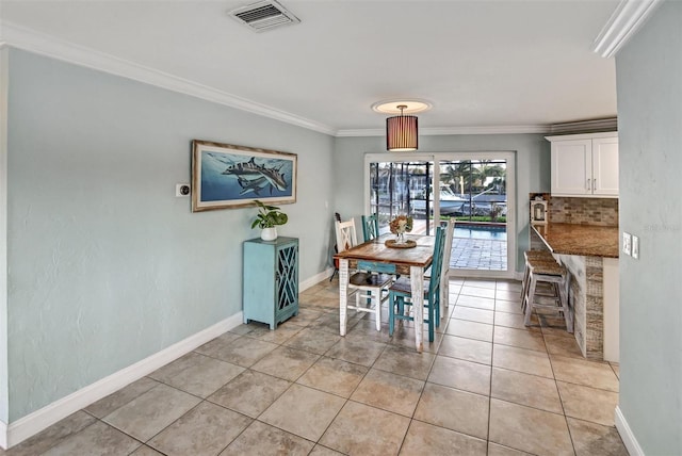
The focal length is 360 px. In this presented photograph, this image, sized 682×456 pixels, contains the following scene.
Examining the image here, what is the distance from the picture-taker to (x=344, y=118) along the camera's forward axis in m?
4.64

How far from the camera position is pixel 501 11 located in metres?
1.80

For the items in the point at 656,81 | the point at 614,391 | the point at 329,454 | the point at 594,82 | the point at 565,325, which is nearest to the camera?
the point at 656,81

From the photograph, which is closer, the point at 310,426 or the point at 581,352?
the point at 310,426

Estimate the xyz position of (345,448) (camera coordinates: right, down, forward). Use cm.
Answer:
(3, 120, 196)

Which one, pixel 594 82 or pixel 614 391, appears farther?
pixel 594 82

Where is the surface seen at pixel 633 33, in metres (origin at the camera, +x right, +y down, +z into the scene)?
(1.48, -0.98, 1.81)

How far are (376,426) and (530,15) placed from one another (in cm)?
242

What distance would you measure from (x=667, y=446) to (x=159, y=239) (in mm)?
3228

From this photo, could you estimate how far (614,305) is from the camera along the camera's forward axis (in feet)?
9.32

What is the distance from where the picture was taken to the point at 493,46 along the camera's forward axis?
2.24m

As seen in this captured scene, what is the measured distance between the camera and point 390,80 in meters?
2.92

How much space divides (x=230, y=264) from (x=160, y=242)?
0.83 m

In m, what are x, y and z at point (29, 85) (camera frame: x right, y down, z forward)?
(-1.77, -0.81, 2.04)

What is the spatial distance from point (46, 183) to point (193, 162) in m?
1.10

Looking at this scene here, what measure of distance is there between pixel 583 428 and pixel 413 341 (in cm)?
142

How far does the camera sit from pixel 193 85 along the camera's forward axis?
9.86 feet

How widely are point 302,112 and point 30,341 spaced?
3.23 m

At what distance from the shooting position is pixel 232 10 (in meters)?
1.79

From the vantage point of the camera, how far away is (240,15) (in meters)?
1.84

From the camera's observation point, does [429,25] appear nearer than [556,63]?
Yes

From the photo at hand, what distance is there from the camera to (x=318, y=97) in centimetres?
352

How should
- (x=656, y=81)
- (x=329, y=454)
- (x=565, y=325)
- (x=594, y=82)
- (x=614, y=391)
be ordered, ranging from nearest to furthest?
(x=656, y=81)
(x=329, y=454)
(x=614, y=391)
(x=594, y=82)
(x=565, y=325)
